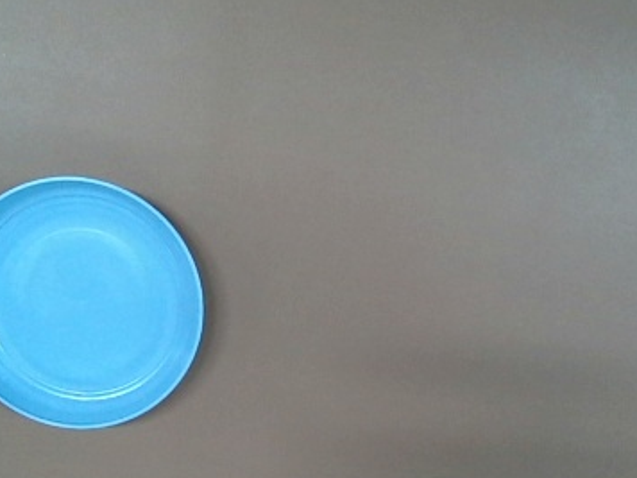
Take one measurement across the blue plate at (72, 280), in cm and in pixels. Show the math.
Physical span ≈ 19.7 cm
Edges: (75, 178), (75, 426)
Apparent span = 426 - 178 = 248 px
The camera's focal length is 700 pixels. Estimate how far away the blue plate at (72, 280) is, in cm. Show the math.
Distance from the camera = focal length * physical span / apparent span = 700 * 19.7 / 248 = 55.6 cm
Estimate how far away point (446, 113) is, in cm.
53.1
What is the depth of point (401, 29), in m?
0.52
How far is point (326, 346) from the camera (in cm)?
56.8
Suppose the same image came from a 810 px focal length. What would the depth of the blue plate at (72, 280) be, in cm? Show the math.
Distance from the camera = focal length * physical span / apparent span = 810 * 19.7 / 248 = 64.3 cm
